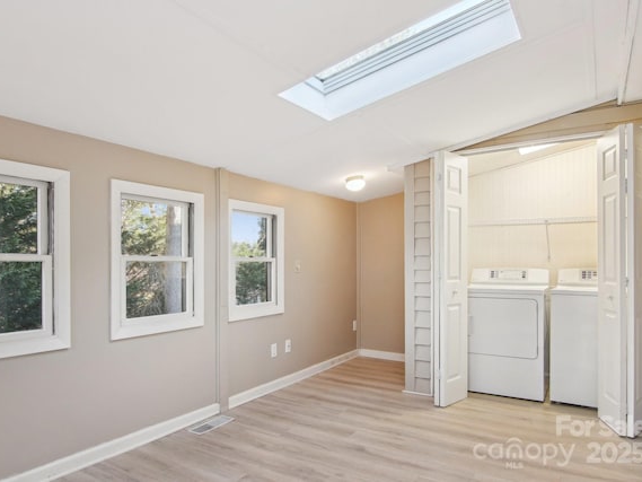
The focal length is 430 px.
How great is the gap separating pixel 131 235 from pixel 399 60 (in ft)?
6.95

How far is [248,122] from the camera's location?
284 cm

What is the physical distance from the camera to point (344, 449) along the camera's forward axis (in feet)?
9.43

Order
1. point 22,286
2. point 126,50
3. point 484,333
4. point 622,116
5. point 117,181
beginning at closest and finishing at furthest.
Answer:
point 126,50 < point 22,286 < point 117,181 < point 622,116 < point 484,333

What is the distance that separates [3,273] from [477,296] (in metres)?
3.69

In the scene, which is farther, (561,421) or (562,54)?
(561,421)

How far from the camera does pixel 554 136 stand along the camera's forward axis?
356 cm

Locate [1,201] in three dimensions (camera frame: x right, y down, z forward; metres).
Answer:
(-1.73, -0.21, 2.31)

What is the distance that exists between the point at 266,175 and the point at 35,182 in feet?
6.39

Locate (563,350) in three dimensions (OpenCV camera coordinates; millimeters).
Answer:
(2086, 942, 3778)

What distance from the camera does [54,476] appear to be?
7.90ft

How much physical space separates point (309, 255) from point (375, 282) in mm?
1225

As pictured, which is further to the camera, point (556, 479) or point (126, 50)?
point (556, 479)

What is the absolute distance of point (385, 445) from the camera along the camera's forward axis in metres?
2.94

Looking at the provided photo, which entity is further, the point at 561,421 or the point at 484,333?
the point at 484,333

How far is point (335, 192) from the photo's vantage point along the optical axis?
502 cm

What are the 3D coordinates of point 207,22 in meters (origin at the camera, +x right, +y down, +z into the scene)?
(-0.48, -0.92, 1.81)

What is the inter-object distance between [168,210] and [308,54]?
5.62 feet

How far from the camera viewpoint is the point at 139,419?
9.55ft

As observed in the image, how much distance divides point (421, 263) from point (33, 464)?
3230 millimetres

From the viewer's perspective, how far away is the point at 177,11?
172 centimetres

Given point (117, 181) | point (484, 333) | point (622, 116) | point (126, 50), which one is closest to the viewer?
point (126, 50)

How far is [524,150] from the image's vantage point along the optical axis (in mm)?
4276
